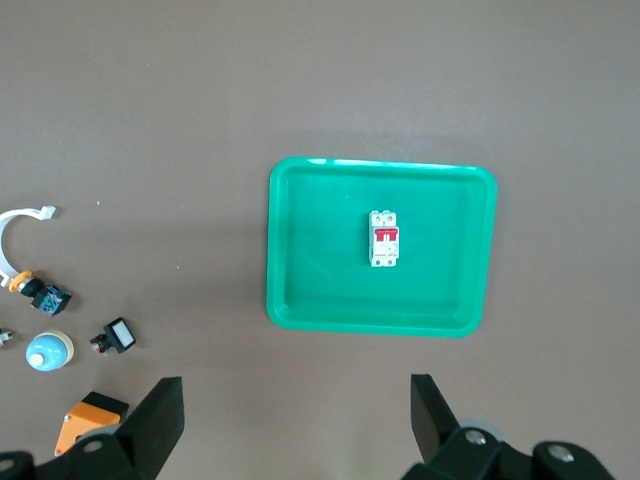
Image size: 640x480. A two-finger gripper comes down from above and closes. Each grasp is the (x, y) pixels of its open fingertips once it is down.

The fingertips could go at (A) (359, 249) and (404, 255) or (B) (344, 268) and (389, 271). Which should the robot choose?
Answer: A

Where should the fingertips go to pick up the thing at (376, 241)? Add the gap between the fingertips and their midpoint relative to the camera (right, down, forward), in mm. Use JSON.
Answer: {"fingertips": [[363, 238], [402, 238]], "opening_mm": 56, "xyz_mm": [88, -5, 563]}

